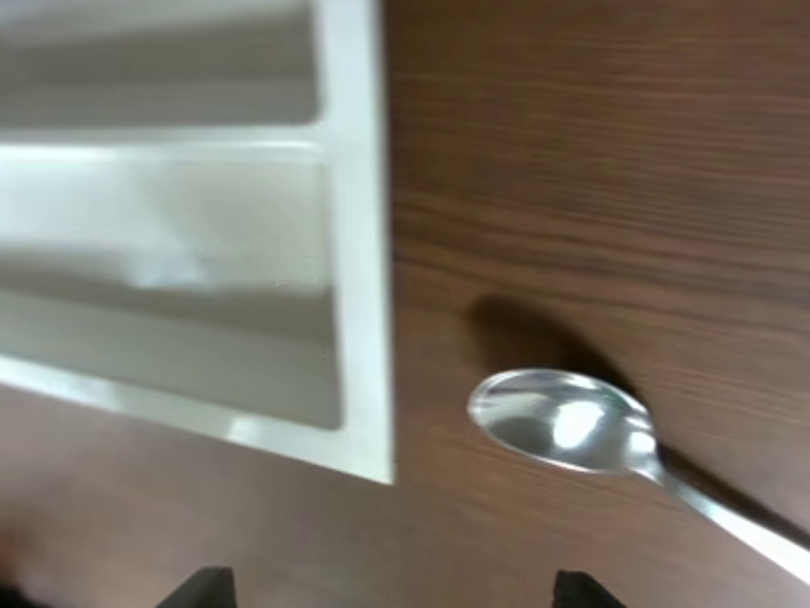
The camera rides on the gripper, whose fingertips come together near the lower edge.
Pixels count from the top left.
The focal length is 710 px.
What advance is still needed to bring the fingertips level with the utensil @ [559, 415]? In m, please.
0.143 meters ahead.
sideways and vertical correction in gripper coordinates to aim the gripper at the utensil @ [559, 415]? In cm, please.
Move the gripper 5.9 centimeters right and 5.4 centimeters down.
